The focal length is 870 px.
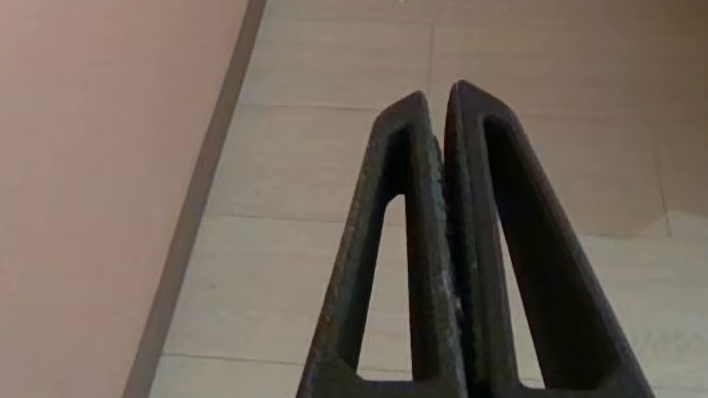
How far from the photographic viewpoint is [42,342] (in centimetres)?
67.9

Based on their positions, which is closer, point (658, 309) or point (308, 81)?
point (658, 309)

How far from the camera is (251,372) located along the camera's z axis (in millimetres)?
931

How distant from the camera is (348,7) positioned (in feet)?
4.39

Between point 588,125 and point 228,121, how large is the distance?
48.0 centimetres

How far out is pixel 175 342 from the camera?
37.80 inches

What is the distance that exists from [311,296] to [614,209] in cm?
38.0

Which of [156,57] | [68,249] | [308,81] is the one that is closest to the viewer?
[68,249]

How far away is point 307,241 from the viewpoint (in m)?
1.04

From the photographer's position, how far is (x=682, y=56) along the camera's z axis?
123.6 cm

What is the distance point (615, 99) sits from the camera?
46.48 inches

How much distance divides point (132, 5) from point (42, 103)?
0.675 ft

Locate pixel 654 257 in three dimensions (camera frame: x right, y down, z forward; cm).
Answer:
(34.5, 6.7, 100.0)

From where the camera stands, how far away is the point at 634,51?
1245 millimetres

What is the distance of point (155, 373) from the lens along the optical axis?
3.062 ft

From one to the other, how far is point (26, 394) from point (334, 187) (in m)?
0.51

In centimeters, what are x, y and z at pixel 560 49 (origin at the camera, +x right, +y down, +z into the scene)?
(30.1, -21.8, 125.6)

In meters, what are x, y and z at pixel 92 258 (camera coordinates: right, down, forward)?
(-0.230, 0.052, 0.770)

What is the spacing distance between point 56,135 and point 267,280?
378 millimetres

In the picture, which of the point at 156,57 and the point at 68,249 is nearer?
the point at 68,249

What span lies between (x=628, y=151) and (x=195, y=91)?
552 millimetres

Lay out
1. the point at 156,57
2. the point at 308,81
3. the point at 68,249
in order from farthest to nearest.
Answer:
the point at 308,81
the point at 156,57
the point at 68,249
